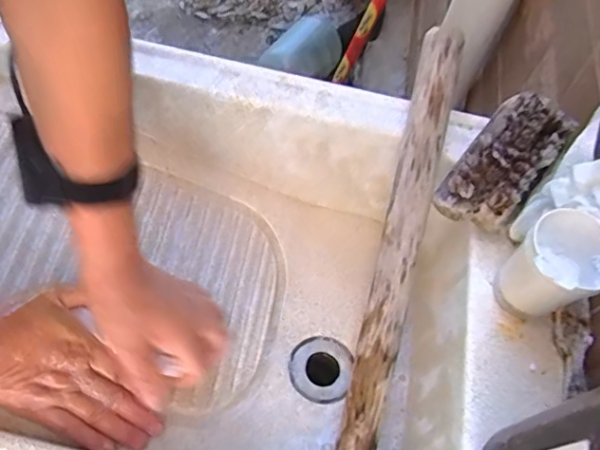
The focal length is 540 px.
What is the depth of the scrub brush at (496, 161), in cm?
44.6
